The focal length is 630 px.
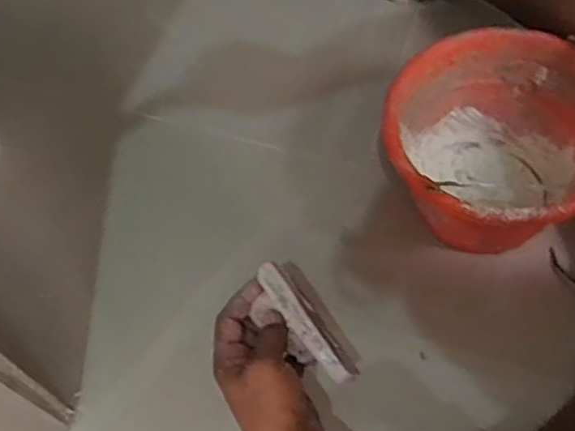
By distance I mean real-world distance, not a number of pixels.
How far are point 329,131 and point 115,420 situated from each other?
0.436 meters

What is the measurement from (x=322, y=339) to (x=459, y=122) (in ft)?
1.257

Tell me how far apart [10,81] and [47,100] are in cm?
6.4

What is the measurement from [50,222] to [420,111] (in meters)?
0.641

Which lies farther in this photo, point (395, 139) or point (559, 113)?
point (559, 113)

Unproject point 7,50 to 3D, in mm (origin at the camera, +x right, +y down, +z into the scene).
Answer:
(-484, -285, 1087)

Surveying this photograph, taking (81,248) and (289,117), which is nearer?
(289,117)

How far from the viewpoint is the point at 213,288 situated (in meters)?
0.771

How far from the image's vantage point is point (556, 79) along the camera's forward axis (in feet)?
2.333

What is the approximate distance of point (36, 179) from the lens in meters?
1.036

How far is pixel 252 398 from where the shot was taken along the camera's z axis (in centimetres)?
50.5

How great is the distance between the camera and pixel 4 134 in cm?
100.9

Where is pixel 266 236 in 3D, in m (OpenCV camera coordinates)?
(-0.026, 0.026, 0.793)

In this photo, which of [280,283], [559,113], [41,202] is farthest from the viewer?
[41,202]

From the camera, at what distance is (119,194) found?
0.809m

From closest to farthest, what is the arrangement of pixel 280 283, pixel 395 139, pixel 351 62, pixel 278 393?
pixel 278 393, pixel 280 283, pixel 395 139, pixel 351 62

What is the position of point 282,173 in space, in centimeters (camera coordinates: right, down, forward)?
(-0.6, -5.4, 82.1)

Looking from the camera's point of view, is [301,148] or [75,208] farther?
[75,208]

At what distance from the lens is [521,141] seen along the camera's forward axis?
30.78 inches

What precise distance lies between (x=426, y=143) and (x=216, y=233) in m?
0.285

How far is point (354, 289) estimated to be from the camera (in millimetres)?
773

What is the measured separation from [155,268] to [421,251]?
0.324 meters

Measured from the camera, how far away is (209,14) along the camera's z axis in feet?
3.342
